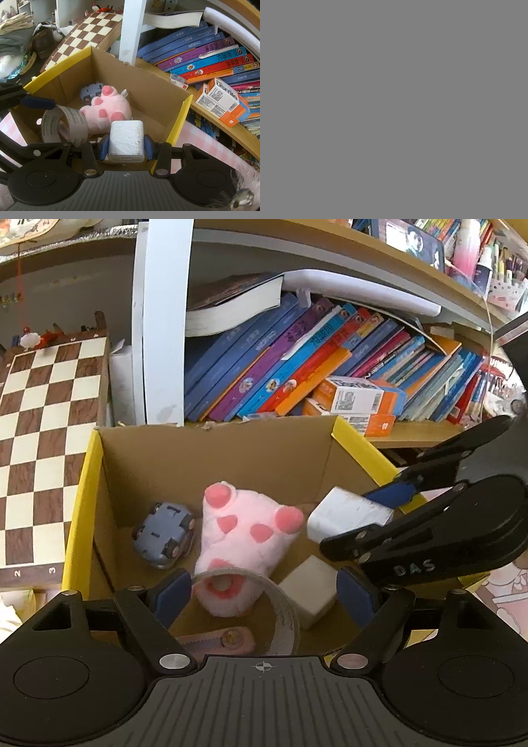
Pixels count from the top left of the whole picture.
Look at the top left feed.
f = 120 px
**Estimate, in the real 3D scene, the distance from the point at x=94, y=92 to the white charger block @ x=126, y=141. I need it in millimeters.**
~154 mm

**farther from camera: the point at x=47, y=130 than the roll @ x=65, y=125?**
Nope.

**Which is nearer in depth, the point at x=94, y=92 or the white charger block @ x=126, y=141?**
Should be the white charger block @ x=126, y=141.

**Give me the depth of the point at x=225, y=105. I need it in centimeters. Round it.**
I'd say 22 cm.

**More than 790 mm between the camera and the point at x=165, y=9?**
Nope.

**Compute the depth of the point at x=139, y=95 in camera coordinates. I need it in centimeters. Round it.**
Its depth is about 25 cm.

